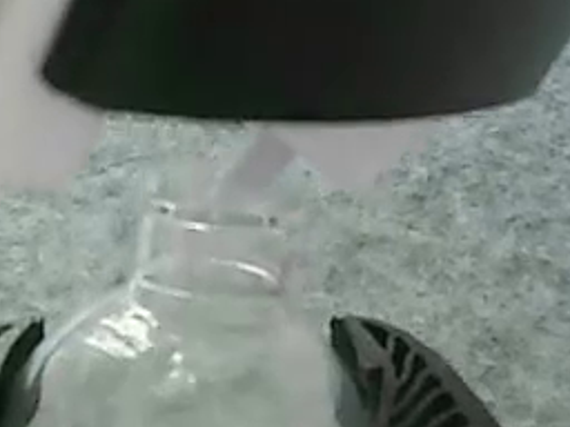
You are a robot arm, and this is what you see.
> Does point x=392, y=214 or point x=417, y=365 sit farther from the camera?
point x=392, y=214
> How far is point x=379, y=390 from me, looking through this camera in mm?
116
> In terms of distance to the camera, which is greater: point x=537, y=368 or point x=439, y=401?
point x=537, y=368
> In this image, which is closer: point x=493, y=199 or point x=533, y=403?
point x=533, y=403
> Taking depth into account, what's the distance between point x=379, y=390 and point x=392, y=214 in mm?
175
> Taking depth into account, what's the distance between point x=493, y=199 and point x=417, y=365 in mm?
180
